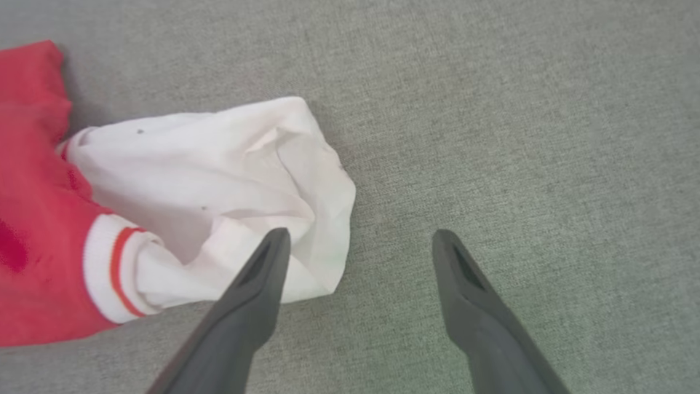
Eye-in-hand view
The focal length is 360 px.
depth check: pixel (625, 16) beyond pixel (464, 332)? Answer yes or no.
Yes.
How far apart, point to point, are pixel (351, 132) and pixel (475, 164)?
0.057 m.
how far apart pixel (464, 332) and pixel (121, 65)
0.213 m.
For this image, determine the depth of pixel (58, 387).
0.169 m.
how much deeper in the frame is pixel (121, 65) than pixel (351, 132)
0.028 m.
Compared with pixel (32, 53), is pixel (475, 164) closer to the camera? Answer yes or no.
Yes.
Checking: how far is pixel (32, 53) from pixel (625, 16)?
0.305 m.
